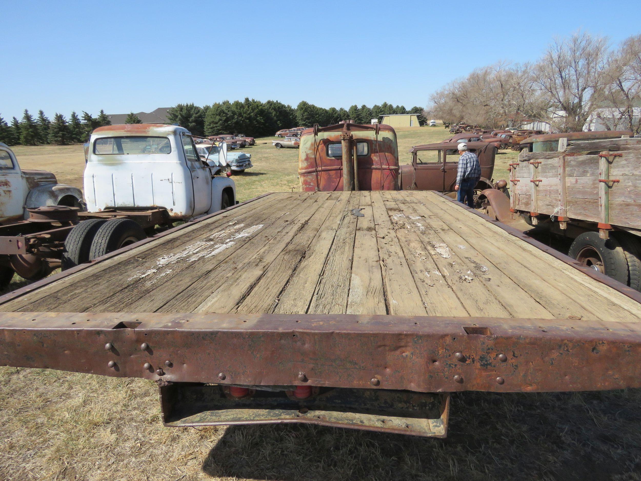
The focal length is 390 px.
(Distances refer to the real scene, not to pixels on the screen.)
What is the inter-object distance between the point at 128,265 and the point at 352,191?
421 centimetres

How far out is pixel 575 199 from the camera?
4.16 meters

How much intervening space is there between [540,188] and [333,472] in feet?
14.2

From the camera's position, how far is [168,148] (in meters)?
6.45

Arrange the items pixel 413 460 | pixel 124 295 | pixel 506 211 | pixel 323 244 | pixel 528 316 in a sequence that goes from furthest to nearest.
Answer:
1. pixel 506 211
2. pixel 323 244
3. pixel 413 460
4. pixel 124 295
5. pixel 528 316

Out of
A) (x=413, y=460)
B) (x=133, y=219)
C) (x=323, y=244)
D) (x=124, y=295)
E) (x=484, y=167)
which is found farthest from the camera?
(x=484, y=167)

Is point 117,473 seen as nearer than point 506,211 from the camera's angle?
Yes

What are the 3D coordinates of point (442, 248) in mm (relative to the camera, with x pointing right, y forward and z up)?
(798, 2533, -50)

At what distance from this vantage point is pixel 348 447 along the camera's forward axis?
2.38 metres

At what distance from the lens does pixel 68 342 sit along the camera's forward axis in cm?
151

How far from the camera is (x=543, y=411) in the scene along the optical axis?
107 inches

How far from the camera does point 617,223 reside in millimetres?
3562

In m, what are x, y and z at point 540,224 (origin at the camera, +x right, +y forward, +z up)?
(3.14, 5.52, 0.22)

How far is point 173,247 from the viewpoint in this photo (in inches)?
108

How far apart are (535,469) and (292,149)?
38.4 metres

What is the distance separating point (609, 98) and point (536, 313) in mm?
33314

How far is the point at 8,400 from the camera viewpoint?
10.0 feet

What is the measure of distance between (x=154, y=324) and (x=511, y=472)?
6.75 feet

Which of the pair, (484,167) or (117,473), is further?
(484,167)

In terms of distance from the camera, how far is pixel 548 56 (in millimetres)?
31156

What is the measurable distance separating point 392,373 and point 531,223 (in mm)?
5327

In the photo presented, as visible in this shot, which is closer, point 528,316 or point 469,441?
point 528,316

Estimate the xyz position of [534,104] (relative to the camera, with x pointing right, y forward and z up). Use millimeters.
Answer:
(19183, 34719, 12206)
